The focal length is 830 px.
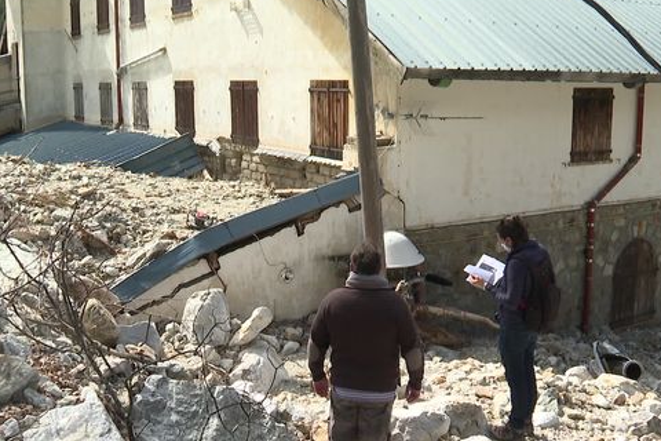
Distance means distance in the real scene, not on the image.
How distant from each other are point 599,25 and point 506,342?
820cm

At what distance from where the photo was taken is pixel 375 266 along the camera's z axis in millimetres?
4755

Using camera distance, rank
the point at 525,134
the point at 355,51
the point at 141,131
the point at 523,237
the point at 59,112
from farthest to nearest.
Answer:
the point at 59,112 > the point at 141,131 > the point at 525,134 > the point at 355,51 > the point at 523,237

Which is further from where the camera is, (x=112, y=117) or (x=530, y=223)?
(x=112, y=117)

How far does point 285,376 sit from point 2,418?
10.1 feet

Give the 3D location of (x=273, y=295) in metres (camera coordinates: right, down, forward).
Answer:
(-0.67, 0.88, 9.70)

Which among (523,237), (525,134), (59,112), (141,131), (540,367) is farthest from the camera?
(59,112)

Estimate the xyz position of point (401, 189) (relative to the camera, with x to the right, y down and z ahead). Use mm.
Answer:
(909, -397, 10678)

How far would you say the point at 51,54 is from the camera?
959 inches

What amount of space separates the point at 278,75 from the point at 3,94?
56.6 ft

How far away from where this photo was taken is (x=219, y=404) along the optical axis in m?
5.08

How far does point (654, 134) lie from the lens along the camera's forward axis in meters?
13.7

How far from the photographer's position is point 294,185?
12.7m

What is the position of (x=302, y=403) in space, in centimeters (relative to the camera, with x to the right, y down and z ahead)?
(-23, 149, 675)

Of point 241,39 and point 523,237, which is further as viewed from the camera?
point 241,39

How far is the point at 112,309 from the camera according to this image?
24.9 ft

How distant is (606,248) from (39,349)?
32.5 ft

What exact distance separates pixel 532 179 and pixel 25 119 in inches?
696

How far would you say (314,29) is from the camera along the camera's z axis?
11.7 m

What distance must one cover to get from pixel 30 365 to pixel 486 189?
25.3ft

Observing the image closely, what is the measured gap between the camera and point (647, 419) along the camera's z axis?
721 centimetres

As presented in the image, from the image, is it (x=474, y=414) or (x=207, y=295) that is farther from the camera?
(x=207, y=295)

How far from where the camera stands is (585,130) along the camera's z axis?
1274cm
